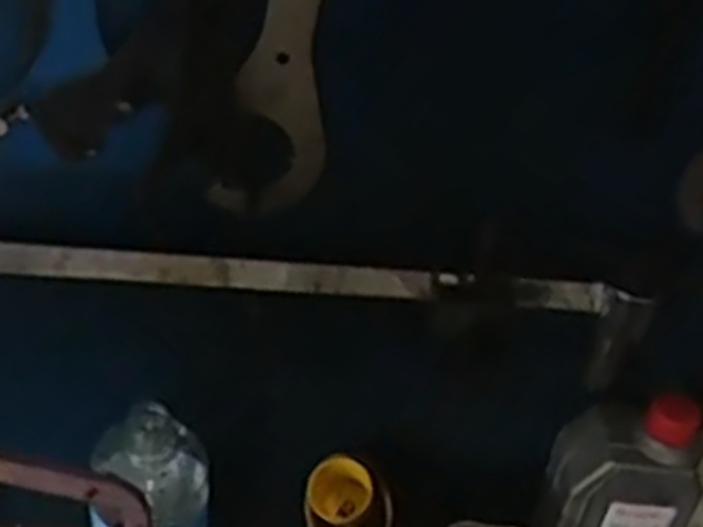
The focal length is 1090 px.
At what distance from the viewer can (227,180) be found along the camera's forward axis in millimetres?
598

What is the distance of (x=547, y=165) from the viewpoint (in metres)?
0.591

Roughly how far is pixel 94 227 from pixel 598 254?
0.923ft

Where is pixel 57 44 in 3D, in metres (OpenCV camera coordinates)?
(-0.144, -0.107, 0.528)

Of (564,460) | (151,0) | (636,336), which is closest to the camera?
(151,0)

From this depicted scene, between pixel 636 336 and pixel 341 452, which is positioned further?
pixel 341 452

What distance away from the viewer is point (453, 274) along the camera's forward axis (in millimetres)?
629

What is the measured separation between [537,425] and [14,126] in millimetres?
377

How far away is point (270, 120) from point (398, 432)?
0.804 ft

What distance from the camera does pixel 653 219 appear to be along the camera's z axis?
1.994 feet

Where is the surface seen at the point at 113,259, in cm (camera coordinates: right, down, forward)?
(-13.2, -0.2, 59.7)

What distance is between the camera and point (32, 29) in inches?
20.57

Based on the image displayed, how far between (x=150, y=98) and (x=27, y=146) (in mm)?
69

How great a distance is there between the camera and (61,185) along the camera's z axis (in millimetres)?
574

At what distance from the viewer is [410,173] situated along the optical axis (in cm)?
61.0

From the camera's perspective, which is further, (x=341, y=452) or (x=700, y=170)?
(x=341, y=452)

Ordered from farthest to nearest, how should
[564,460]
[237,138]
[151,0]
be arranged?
[564,460]
[237,138]
[151,0]

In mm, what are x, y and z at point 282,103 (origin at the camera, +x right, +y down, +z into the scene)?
(-36, -84, 573)

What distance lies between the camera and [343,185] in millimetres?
627

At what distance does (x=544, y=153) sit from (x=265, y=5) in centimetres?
17.1

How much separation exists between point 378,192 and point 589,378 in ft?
0.594

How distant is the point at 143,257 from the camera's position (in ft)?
1.961

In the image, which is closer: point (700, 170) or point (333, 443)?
point (700, 170)
